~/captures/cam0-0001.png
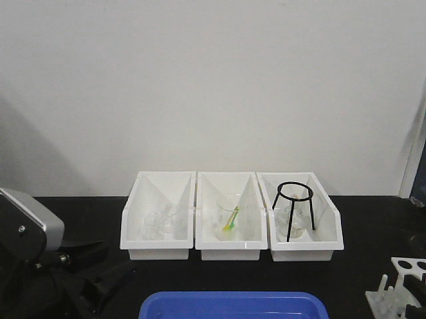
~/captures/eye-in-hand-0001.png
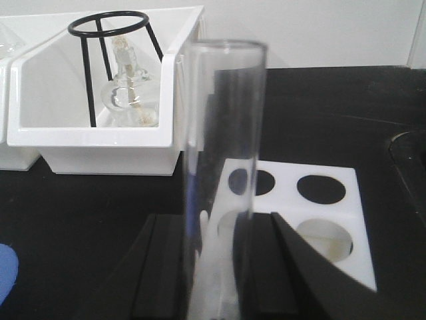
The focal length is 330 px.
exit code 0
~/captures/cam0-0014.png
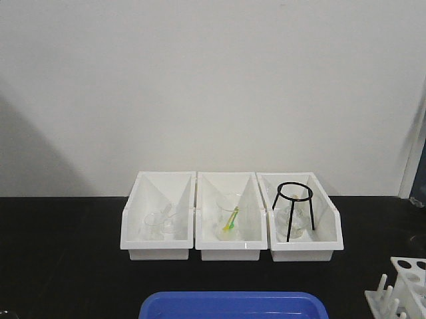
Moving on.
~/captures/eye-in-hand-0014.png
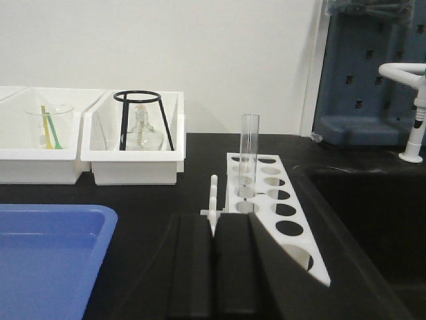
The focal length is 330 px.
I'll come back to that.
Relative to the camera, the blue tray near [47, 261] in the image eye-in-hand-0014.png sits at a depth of 36.8 cm.
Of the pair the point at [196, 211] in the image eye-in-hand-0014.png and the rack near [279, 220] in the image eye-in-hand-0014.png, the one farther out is the point at [196, 211] in the image eye-in-hand-0014.png.
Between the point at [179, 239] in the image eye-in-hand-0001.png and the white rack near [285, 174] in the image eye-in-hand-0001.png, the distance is 24.1 cm.
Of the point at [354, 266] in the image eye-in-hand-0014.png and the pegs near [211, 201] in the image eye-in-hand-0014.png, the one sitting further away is the point at [354, 266] in the image eye-in-hand-0014.png.
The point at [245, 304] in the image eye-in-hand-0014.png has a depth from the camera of 7.4 cm.
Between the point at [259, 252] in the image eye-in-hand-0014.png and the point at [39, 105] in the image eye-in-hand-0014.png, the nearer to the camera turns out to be the point at [259, 252] in the image eye-in-hand-0014.png.
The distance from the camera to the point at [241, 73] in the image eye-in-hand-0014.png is 76.1 cm.
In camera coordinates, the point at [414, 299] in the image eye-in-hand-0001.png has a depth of 21.7 cm.
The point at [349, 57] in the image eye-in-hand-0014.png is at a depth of 73.8 cm.
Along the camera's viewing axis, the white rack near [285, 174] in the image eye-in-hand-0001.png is 32.2 cm out.
